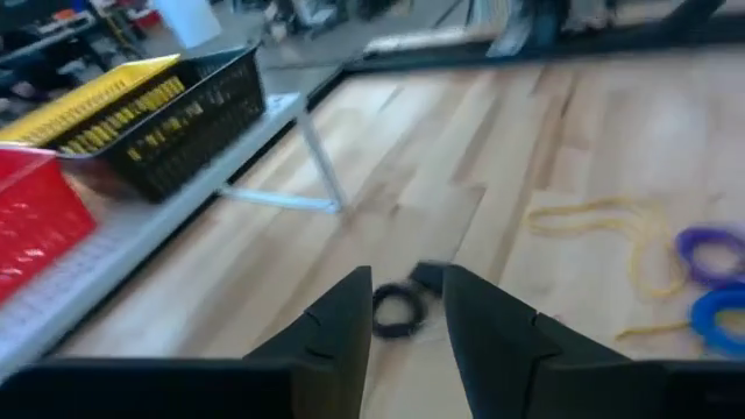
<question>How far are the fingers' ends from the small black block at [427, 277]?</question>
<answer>20.8 centimetres.</answer>
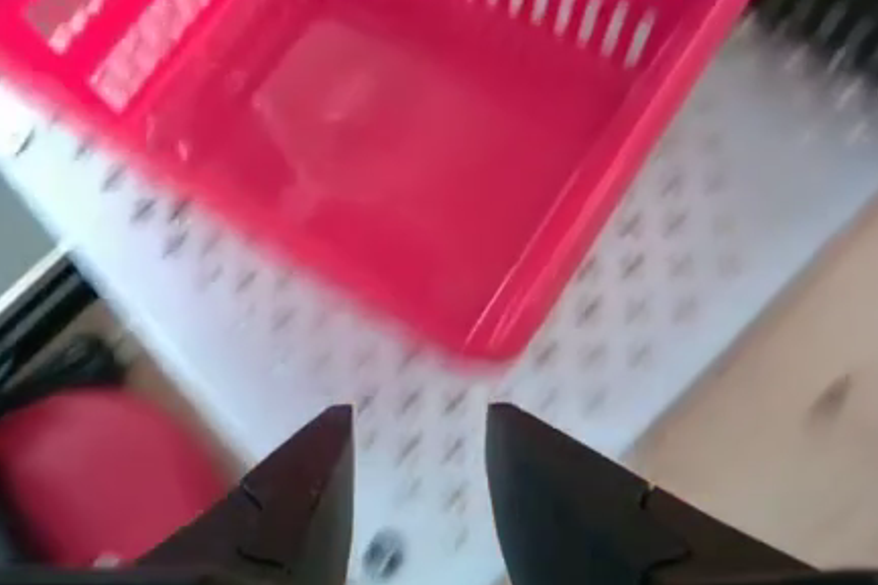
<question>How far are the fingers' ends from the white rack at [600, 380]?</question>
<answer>6.5 centimetres.</answer>
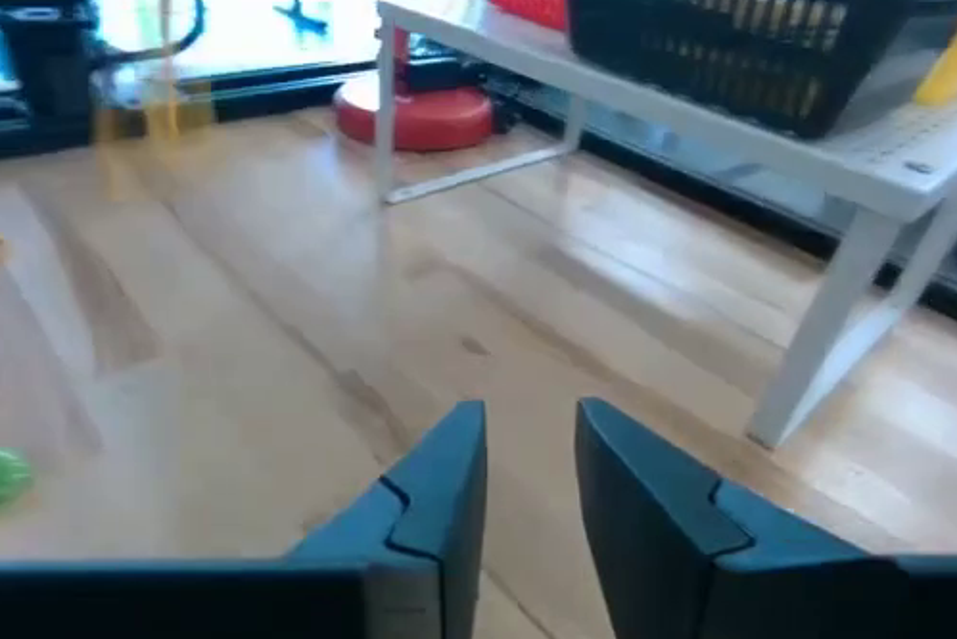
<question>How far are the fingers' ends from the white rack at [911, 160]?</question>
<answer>20.6 centimetres.</answer>
